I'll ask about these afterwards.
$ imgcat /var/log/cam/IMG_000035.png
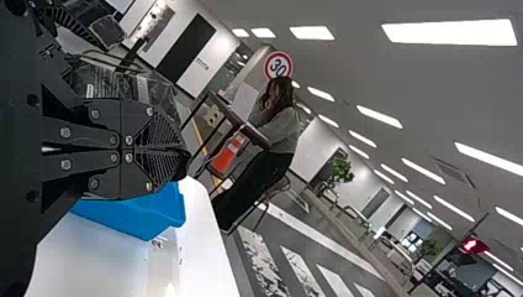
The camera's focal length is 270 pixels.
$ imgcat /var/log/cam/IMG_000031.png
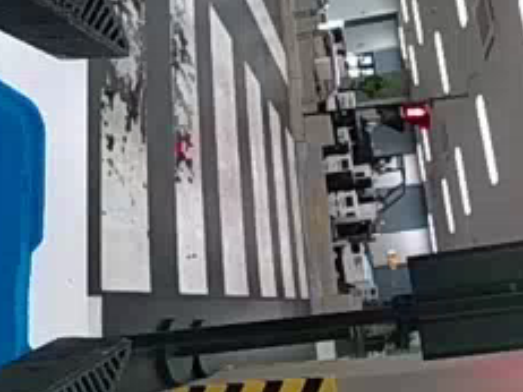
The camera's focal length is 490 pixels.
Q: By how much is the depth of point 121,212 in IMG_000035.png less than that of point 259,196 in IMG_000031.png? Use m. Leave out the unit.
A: 4.08
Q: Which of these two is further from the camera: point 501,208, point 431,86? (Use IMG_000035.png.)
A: point 501,208
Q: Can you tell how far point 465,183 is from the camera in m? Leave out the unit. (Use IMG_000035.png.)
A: 5.33
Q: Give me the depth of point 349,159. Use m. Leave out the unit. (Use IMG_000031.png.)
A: 9.45
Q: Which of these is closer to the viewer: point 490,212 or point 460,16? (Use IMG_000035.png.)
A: point 460,16
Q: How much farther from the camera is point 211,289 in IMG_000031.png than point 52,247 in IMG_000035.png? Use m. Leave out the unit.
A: 2.73
